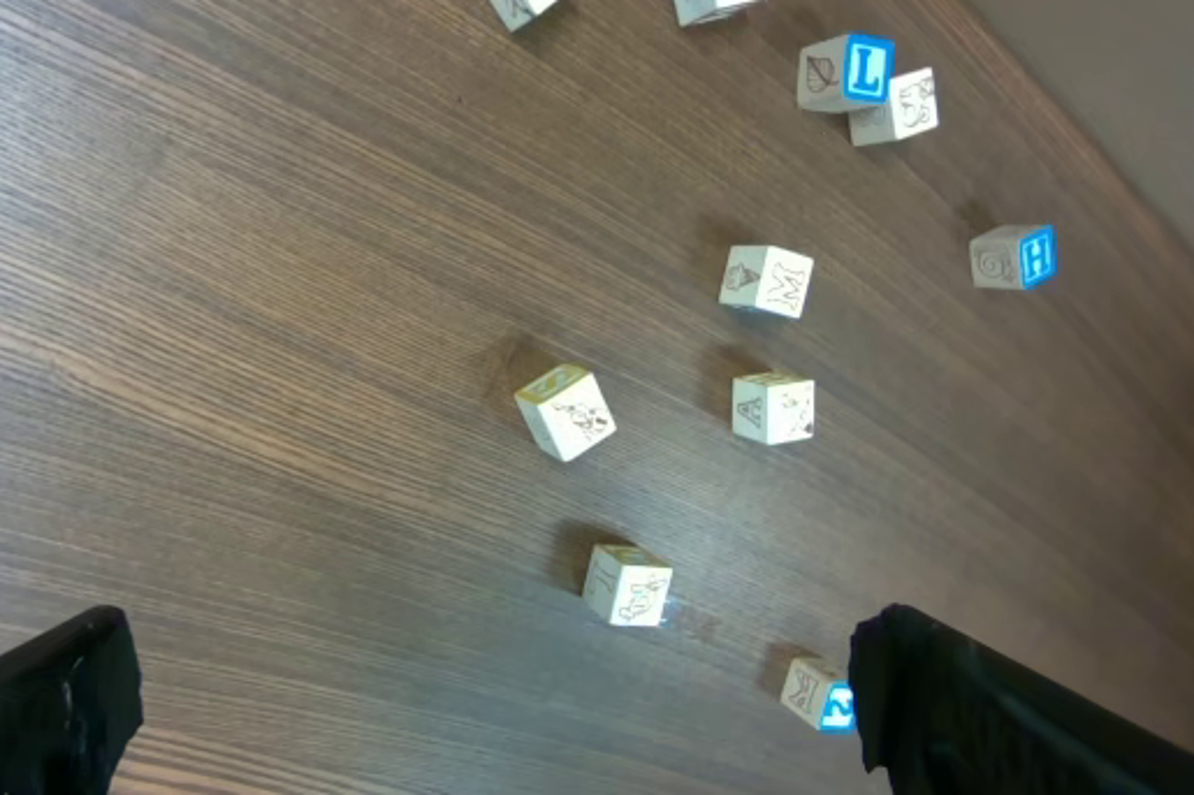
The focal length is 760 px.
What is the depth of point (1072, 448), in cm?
52.0
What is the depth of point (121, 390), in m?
0.287
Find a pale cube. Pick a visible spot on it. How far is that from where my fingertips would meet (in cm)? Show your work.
Where the fingertips would meet: at (500, 646), depth ≈ 9.5 cm
Pale cube: at (627, 585), depth ≈ 35.6 cm
Ahead = object depth − fingertip depth = 35.6 − 9.5 = 26.1 cm
Right of the fingertips ≈ 5.7 cm
Down from the fingertips ≈ 6.3 cm
Distance = √(ahead² + right² + down²) = √(26.1² + 5.7² + 6.3²) = 27.4 cm
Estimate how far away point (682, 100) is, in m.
0.361
